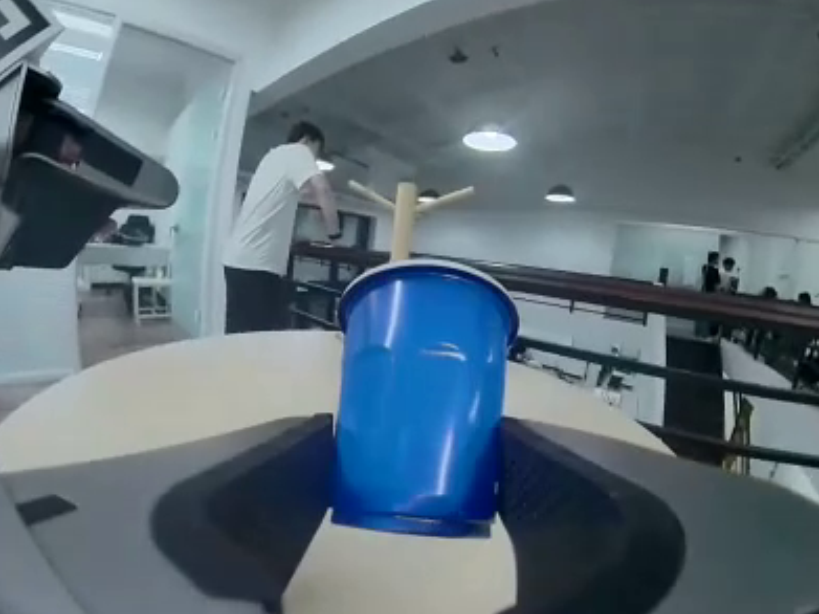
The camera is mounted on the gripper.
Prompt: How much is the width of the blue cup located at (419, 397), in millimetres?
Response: 58 millimetres

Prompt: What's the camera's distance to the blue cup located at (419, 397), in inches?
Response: Somewhere near 3.9 inches.

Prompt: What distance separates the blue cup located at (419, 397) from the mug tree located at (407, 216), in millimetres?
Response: I get 264 millimetres.

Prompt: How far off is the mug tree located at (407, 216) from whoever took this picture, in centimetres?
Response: About 34.5 centimetres from the camera.

